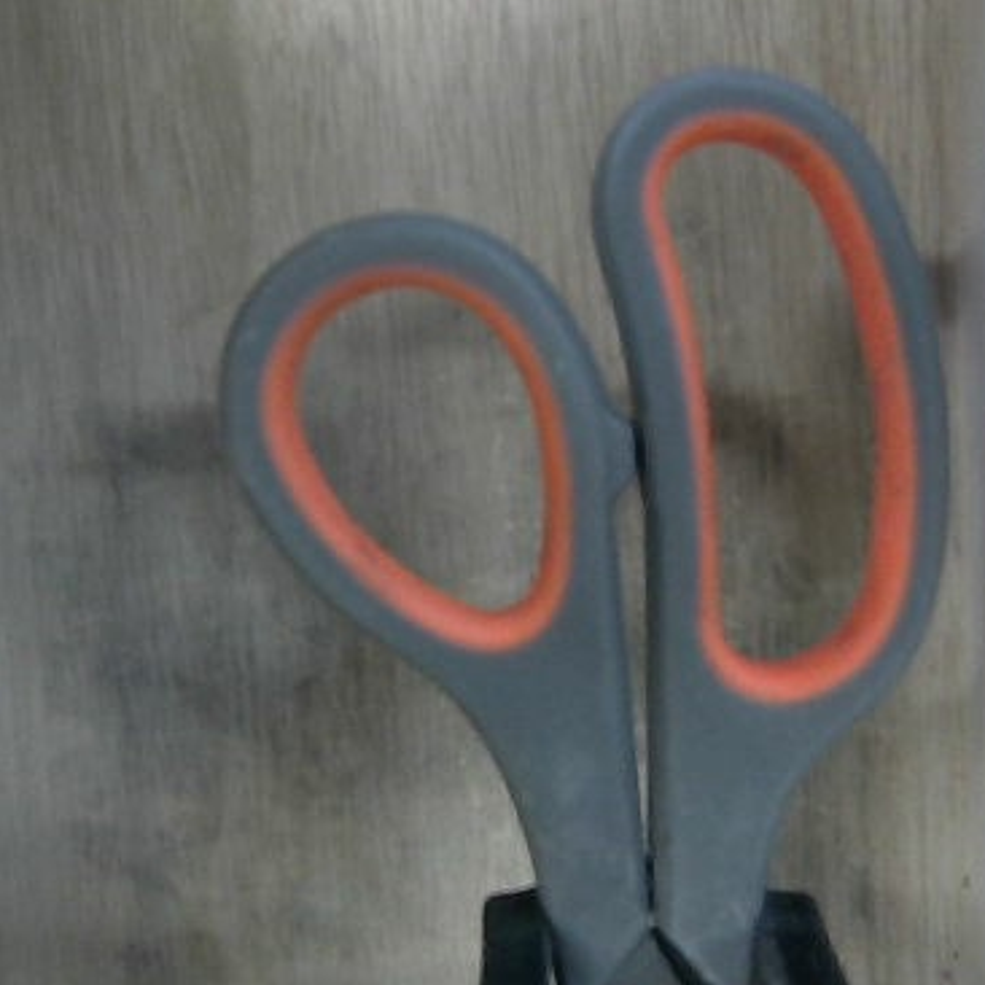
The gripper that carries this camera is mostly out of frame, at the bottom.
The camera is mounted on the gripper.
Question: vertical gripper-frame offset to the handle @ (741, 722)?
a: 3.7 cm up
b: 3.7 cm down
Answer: a: 3.7 cm up

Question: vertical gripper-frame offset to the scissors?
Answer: 1.4 cm up.

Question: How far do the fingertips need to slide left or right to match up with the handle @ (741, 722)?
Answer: 0.9 cm right.

